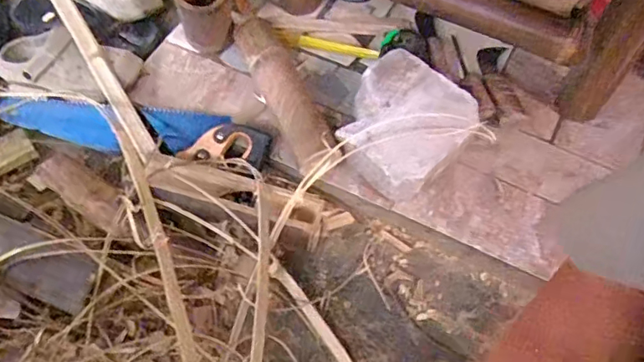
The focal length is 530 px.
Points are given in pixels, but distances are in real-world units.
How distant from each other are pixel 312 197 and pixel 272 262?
12.5cm

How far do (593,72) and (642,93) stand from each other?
0.402 ft

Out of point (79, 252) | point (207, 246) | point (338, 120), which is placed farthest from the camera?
point (338, 120)

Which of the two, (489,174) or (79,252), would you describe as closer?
(79,252)

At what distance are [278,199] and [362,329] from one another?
0.733ft

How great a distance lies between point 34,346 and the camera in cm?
67.7

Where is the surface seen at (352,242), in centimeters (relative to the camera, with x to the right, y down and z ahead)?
(4.7, 9.2, 79.7)

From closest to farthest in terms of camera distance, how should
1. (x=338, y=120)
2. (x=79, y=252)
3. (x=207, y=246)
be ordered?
(x=79, y=252)
(x=207, y=246)
(x=338, y=120)

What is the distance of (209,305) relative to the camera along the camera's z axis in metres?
0.728

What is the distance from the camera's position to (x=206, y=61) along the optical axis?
0.916 metres

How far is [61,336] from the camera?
68.0 centimetres

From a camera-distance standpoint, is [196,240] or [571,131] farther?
[571,131]

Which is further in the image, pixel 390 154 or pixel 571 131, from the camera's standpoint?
pixel 571 131

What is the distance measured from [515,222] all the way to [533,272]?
79 millimetres

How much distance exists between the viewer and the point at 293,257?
2.534 ft

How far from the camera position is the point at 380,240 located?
797 mm

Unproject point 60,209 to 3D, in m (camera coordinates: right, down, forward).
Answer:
(-0.382, 0.041, 0.794)

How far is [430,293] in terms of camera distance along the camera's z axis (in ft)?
2.495

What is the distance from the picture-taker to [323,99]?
876 mm

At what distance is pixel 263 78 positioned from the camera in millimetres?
849

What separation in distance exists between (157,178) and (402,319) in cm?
39.2

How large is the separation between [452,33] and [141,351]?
2.318ft

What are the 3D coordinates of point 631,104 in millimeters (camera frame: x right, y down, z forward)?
(533, -132, 874)
